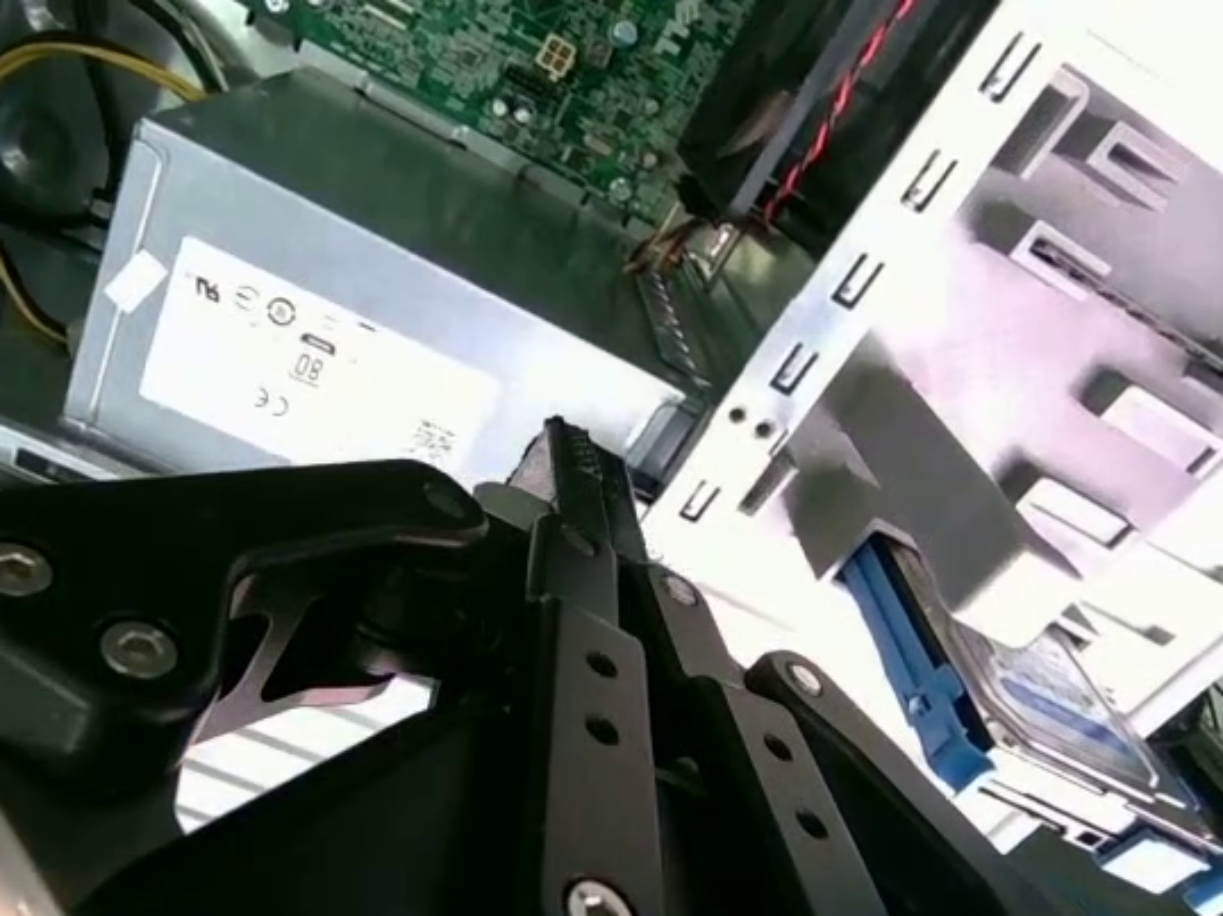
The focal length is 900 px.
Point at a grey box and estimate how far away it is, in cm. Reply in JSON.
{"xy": [430, 255], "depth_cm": 20.2}
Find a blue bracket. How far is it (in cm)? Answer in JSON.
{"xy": [926, 683], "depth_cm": 30.1}
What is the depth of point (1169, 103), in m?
0.31
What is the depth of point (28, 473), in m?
0.22
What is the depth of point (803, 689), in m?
0.12
